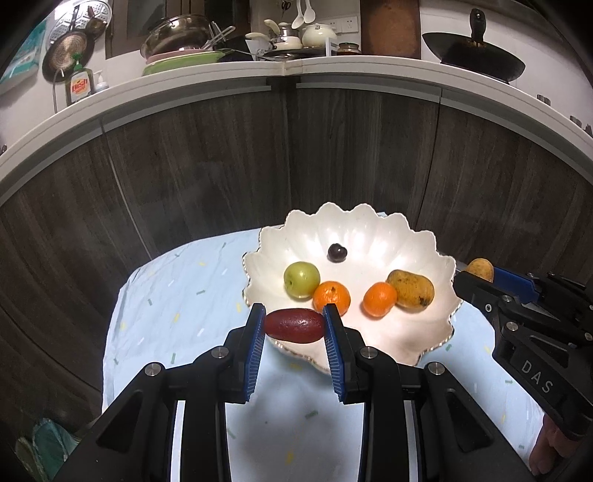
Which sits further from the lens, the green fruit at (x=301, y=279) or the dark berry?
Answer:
dark berry
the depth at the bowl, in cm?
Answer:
27.5
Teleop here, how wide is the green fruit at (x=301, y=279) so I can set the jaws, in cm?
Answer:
4.7
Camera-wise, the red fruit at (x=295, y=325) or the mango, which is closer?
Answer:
red fruit
